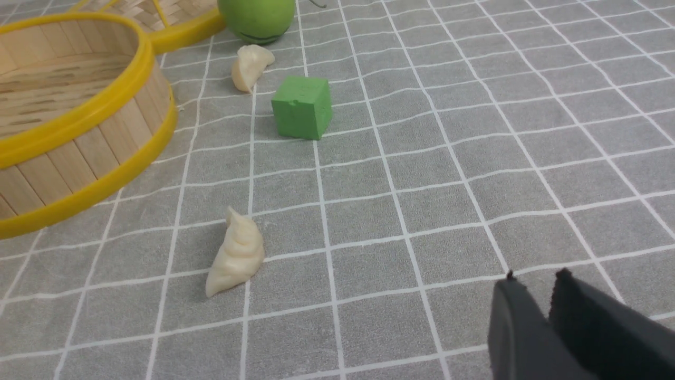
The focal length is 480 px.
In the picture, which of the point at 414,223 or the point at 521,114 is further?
the point at 521,114

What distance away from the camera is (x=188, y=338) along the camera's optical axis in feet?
0.843

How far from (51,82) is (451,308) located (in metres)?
0.385

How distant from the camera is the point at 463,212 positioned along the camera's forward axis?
296 millimetres

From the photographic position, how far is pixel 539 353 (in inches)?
3.13

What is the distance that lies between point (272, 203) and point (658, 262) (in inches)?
8.91

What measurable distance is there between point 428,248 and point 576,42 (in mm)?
269

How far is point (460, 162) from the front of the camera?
0.329 meters

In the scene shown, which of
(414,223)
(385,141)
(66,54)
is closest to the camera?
(414,223)

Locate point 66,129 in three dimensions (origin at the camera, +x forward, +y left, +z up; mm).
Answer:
(310, 175, 45)

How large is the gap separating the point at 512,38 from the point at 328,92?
0.196 m

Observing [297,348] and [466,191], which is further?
[466,191]

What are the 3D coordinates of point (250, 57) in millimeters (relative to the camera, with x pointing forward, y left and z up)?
(439, 80, 129)

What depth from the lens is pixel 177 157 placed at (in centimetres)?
37.0

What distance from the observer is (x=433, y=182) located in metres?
0.318

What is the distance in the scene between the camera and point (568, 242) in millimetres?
271

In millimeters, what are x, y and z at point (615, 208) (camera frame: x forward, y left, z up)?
(284, -164, -6)

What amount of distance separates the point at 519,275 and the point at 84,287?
0.831 ft

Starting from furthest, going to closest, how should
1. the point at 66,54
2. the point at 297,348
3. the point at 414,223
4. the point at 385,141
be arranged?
the point at 66,54 > the point at 385,141 > the point at 414,223 > the point at 297,348

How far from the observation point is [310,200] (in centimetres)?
31.9

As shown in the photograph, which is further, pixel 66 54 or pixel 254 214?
pixel 66 54

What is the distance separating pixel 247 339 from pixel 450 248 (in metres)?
0.124

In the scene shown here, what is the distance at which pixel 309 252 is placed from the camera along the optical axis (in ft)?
0.948
